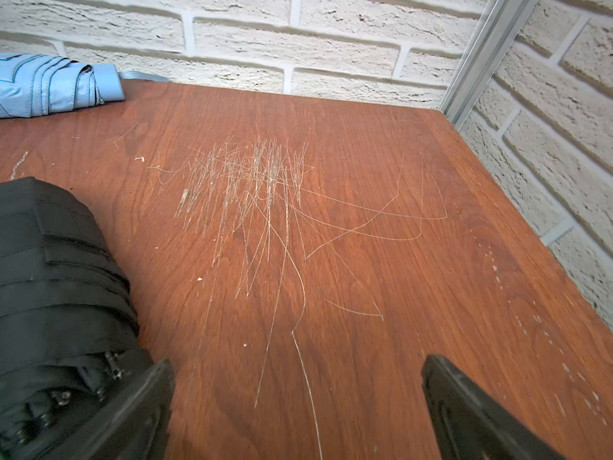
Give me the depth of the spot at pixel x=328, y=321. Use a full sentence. From the viewpoint of this photo, the spot at pixel x=328, y=321 is 17.6 cm away.
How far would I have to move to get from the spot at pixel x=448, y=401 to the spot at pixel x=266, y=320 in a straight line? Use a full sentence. The spot at pixel x=266, y=320 lies at a distance from the spot at pixel x=448, y=401 of about 11.2 cm.
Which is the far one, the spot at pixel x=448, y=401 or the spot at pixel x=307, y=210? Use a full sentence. Checking the spot at pixel x=448, y=401 against the spot at pixel x=307, y=210, the farther from the camera turns out to be the spot at pixel x=307, y=210.
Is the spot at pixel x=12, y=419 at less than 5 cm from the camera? No.
